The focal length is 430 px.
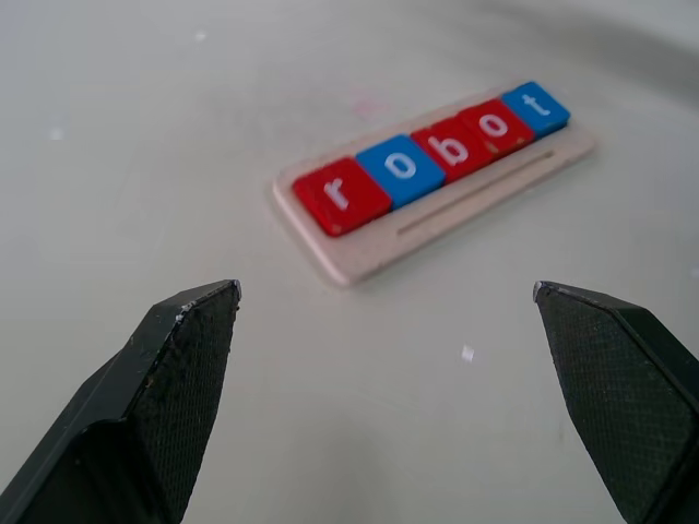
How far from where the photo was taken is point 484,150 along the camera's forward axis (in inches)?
8.07

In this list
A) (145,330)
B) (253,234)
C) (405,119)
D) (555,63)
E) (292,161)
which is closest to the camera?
(145,330)

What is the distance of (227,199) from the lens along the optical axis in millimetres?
173

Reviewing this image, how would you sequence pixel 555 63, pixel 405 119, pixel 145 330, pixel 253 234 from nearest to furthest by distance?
pixel 145 330 < pixel 253 234 < pixel 405 119 < pixel 555 63

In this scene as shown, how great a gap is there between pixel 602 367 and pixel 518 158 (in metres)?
0.161

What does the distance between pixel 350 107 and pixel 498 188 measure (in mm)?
82

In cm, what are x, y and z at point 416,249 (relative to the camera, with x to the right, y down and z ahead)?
(2.8, -0.5, 17.8)

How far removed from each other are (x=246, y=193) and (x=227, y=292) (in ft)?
0.298

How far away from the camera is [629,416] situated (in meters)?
0.068

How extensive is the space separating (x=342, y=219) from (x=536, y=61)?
0.189m

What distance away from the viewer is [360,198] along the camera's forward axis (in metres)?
0.176

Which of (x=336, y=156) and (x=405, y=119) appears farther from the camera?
(x=405, y=119)

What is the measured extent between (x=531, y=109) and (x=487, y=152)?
0.047 metres

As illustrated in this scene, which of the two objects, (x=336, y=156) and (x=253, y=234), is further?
(x=336, y=156)

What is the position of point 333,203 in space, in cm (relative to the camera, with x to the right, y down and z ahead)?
(-0.6, -2.3, 17.3)

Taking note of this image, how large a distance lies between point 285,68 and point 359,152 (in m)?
0.070

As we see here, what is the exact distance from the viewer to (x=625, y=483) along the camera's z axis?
0.070 m

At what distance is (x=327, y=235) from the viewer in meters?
0.169

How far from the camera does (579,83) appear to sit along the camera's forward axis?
264mm

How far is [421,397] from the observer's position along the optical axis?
146mm

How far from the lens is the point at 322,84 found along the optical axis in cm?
21.9

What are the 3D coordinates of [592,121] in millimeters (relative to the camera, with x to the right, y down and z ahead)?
(141, -81, 248)
